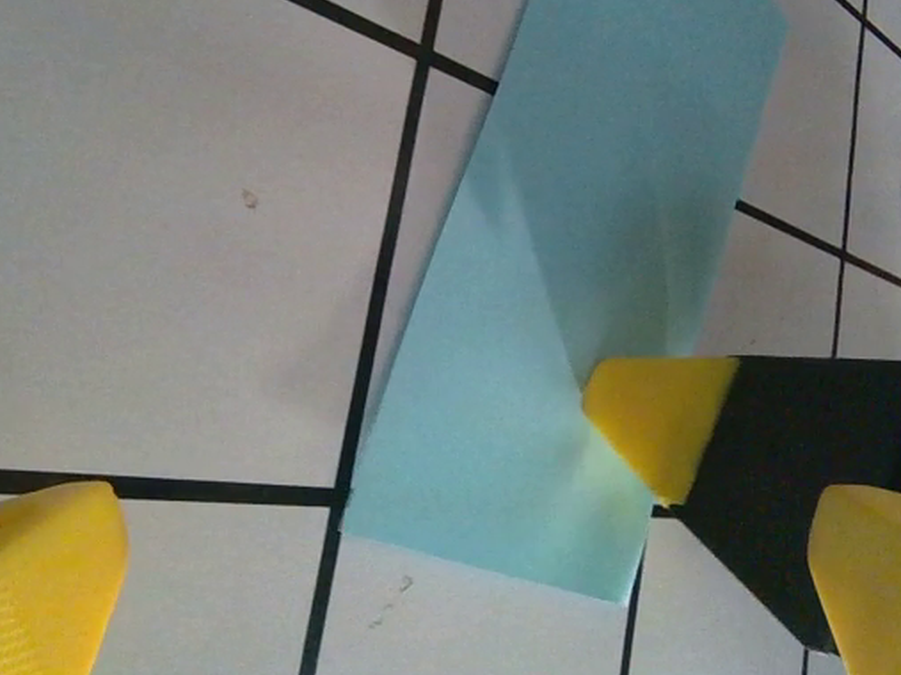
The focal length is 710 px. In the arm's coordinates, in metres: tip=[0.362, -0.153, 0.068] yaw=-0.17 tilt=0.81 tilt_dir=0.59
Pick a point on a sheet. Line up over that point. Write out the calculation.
Sheet: at (601, 224)
Going straight down, the gripper lands at: (285, 448)
Error right in the picture ≈ 0.090 m
Error up in the picture ≈ 0.052 m
Picture right, in the arm's axes = (cos(yaw), sin(yaw)) = (cos(-0.17), sin(-0.17)) = (0.986, -0.169)
Picture up, in the arm's axes = (-sin(yaw), cos(yaw)) = (0.169, 0.986)
Move = error right × picture right + error up × picture up = 0.090 × (0.986, -0.169) + 0.052 × (0.169, 0.986) = (0.098, 0.036) m
Goal = tip + move = (0.362, -0.153) + (0.098, 0.036) = (0.460, -0.117) m
Length of the move = √(0.098² + 0.036²) = 0.104 m
Already lined up (within 0.02 m)? 0.104 ≥ 0.02, so no
